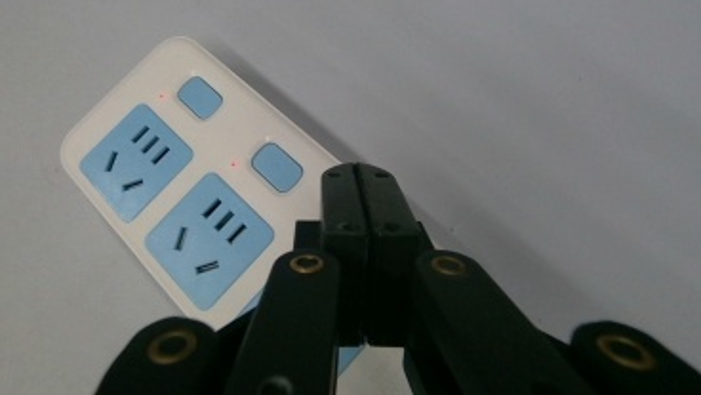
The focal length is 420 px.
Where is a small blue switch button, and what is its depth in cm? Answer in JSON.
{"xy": [277, 166], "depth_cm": 14.1}
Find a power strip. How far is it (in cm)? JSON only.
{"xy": [180, 195], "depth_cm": 14.4}
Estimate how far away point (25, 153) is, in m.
0.197
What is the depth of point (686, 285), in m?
0.134
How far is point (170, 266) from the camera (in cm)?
13.7
